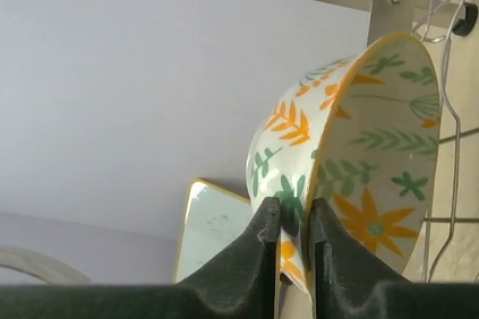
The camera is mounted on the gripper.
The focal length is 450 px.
What is the Euclidean distance from the gripper fingertips to the bowl @ column 367, row 149? 2.6in.
